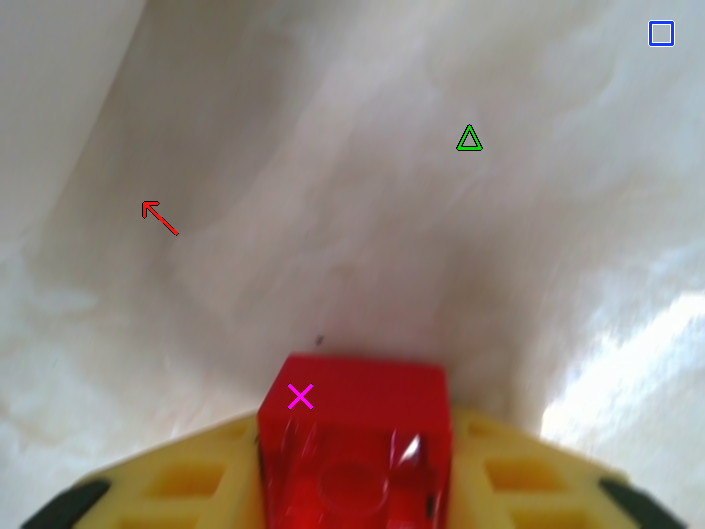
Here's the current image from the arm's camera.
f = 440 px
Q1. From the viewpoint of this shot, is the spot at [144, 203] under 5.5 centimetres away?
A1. No.

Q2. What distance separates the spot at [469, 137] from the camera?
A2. About 7.5 centimetres.

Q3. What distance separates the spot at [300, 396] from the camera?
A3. About 8.0 centimetres.

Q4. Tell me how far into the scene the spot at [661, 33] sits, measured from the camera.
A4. About 6.5 centimetres.

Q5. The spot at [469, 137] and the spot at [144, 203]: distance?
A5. About 6.8 centimetres.

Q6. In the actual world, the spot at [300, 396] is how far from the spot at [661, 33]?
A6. About 8.3 centimetres.

